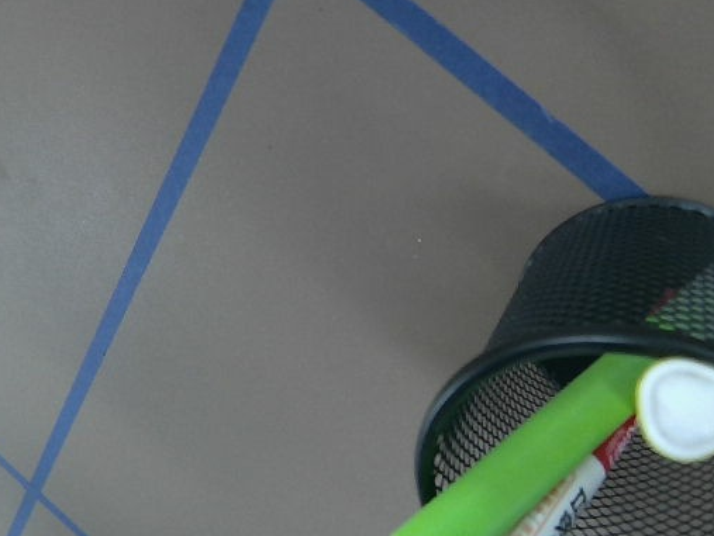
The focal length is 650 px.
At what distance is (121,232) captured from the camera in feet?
0.99

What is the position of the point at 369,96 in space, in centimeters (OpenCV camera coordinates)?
(0.4, -5.9, 22.6)

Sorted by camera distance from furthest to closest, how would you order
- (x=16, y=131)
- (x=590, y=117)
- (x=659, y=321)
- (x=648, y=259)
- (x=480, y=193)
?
(x=16, y=131), (x=480, y=193), (x=590, y=117), (x=648, y=259), (x=659, y=321)

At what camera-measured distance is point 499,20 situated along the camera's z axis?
20.0cm

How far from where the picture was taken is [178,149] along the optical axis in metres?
0.27

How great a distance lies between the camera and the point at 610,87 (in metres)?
0.20

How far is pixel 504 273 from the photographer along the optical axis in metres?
0.23

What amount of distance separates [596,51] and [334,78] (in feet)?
0.28

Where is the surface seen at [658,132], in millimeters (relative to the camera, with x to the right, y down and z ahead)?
(88, -39, 194)

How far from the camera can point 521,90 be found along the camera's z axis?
20.5 cm

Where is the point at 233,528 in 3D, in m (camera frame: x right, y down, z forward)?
(-0.069, 0.146, 0.359)

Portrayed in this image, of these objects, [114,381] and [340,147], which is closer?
[340,147]

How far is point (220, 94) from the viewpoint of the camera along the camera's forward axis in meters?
0.25

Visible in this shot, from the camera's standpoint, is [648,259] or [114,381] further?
[114,381]

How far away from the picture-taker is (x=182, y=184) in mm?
276

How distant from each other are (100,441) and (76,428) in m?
0.02

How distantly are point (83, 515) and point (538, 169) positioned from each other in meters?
0.37

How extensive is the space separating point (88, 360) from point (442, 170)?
23.3 cm

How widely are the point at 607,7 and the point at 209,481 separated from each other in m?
0.29

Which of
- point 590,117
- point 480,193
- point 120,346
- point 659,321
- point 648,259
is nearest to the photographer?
point 659,321

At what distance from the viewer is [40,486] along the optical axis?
1.417ft

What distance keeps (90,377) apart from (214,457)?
0.277ft

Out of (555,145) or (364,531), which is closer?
(555,145)
